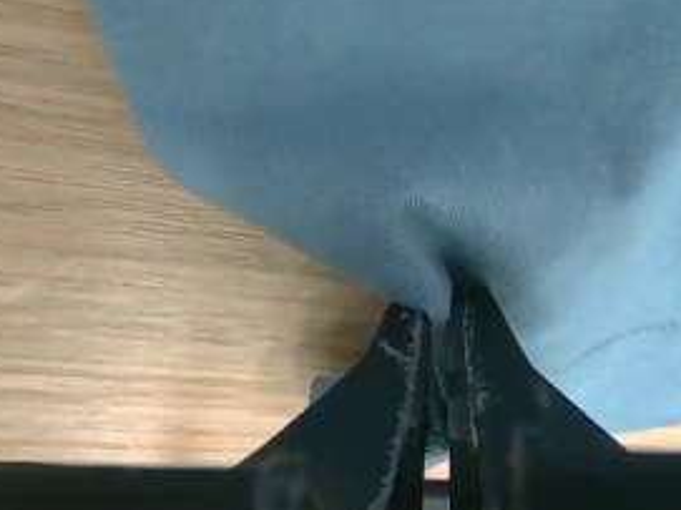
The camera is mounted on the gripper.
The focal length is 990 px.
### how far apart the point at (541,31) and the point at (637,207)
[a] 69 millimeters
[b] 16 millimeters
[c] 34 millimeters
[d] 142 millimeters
c

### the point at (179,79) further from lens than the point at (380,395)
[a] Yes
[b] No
a

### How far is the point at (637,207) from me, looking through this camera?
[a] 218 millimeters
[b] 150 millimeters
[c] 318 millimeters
b

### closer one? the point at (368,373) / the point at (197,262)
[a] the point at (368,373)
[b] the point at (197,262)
a

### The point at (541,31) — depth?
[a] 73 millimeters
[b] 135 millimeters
b

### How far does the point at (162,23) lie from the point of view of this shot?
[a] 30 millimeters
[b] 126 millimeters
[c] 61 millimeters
b

